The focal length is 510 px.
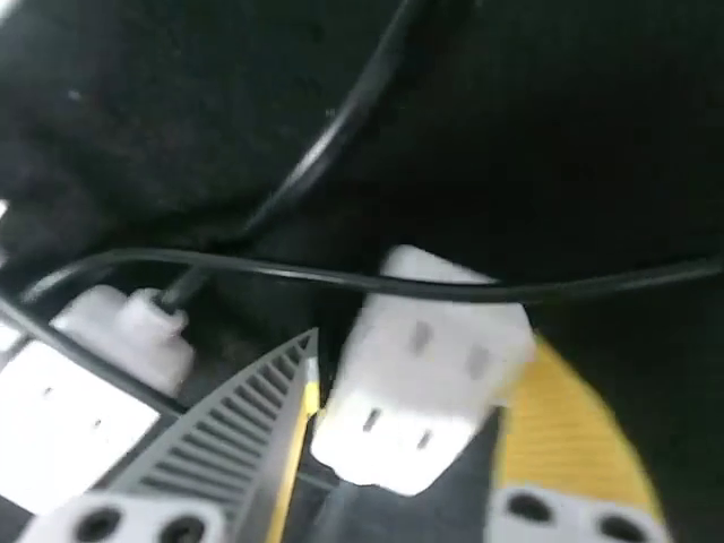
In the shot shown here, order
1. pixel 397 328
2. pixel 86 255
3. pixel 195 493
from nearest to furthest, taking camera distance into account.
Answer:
pixel 195 493 → pixel 397 328 → pixel 86 255

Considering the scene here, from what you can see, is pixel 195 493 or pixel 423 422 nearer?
pixel 195 493

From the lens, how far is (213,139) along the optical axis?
0.110 metres

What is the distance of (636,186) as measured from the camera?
0.106 metres

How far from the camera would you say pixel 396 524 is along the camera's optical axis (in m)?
0.144

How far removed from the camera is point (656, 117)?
0.101m

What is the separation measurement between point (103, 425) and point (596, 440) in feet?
0.327

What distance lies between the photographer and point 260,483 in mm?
84

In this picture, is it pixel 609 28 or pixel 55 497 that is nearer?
pixel 609 28

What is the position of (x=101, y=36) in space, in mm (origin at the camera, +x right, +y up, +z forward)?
(-50, 46, 104)

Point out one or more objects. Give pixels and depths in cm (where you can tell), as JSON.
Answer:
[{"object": "white socket block", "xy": [421, 397], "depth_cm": 11.0}, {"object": "black cable", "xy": [339, 277]}]

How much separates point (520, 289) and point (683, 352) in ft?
0.169

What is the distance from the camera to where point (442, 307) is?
102mm

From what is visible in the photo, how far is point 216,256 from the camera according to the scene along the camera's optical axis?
0.114m

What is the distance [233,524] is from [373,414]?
0.142 feet

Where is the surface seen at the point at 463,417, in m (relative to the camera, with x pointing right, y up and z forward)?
(0.024, -0.033, 0.111)

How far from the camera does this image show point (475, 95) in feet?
0.337

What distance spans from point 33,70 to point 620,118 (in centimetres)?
12.0
